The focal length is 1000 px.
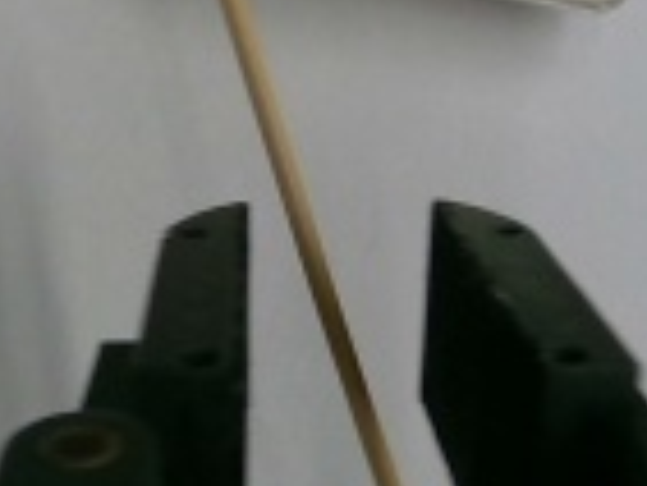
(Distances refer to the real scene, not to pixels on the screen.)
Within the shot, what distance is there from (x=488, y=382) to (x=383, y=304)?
10.0 cm

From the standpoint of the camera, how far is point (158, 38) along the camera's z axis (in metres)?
0.16

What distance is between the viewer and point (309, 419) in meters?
0.17

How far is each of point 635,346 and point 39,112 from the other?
16.8 cm

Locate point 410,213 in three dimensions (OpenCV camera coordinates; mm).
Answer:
(17, -6, 196)

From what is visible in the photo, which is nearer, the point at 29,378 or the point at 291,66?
the point at 29,378

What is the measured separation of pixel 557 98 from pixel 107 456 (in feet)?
0.63

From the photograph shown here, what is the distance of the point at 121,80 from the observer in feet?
0.49

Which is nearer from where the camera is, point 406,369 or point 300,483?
point 300,483

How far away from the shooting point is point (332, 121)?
183mm

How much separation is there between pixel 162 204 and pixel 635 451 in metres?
0.10

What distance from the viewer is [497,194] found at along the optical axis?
0.22 metres

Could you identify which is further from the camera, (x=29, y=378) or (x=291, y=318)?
(x=291, y=318)

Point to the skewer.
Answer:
(273, 107)

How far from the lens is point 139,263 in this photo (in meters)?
0.15

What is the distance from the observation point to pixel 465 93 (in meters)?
0.21

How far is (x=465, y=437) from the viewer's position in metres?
0.09

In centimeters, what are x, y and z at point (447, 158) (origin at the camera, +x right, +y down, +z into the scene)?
(2.5, -1.7, 20.6)
